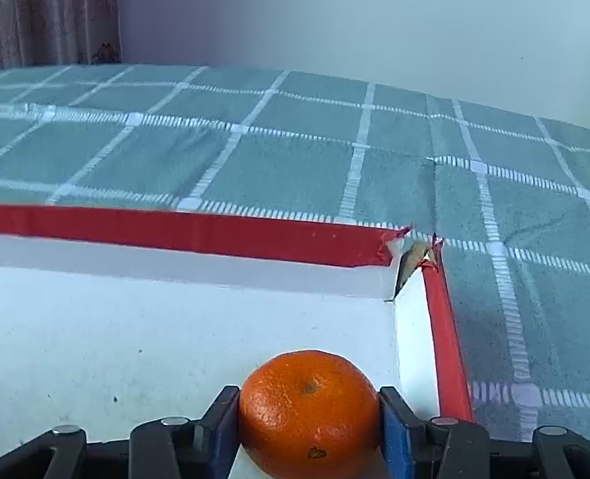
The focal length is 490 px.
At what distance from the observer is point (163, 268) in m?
0.223

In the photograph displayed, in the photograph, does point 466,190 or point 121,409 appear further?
point 466,190

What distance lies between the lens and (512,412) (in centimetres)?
17.7

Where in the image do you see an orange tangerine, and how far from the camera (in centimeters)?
(309, 425), 11.7 centimeters

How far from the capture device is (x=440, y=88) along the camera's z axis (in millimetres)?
954

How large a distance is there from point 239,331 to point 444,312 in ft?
0.278

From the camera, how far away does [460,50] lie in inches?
35.25

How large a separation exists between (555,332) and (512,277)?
0.043 m

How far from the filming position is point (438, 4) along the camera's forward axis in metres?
0.866

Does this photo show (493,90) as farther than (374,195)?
Yes

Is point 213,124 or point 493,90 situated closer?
point 213,124

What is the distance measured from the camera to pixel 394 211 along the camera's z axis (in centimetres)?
29.6

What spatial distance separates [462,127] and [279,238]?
0.283 metres

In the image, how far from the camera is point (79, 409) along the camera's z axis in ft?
0.549

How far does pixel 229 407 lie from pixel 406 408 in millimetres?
45

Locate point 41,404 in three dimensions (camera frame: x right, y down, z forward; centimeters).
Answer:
(-9.9, 6.2, 16.6)

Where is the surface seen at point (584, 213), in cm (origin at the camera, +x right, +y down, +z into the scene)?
(21.0, -2.3, 31.7)

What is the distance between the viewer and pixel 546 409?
17.8 cm

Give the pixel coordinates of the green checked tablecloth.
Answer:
[546,210]
